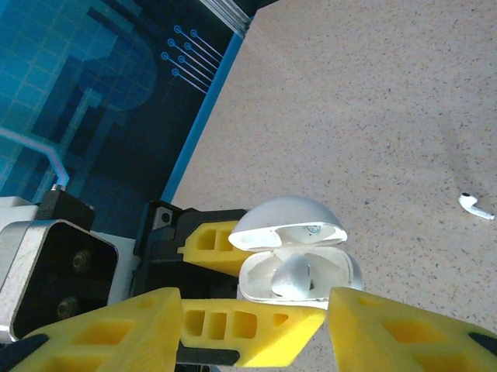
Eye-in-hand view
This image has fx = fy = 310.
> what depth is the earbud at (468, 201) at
275 millimetres.
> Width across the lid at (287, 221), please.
21 millimetres.
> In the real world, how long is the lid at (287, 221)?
40 millimetres.
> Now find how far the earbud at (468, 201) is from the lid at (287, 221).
250 millimetres.
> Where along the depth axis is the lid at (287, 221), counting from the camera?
110 millimetres.
